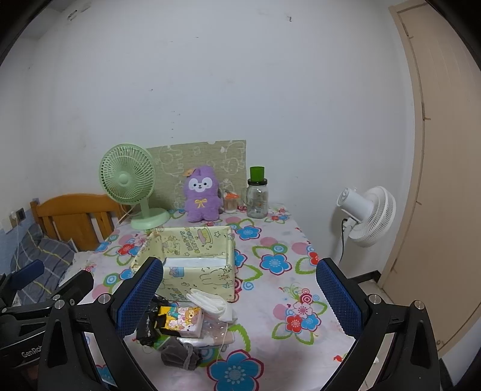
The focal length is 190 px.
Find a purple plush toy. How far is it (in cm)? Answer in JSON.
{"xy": [201, 186], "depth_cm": 67.8}
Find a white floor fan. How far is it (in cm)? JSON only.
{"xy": [371, 210], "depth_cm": 64.3}
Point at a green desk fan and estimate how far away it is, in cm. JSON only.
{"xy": [127, 168], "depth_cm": 50.7}
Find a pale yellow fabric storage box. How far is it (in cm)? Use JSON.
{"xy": [188, 242], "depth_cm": 43.9}
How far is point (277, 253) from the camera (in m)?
0.480
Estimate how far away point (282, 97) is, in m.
0.654
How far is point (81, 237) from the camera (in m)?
0.790
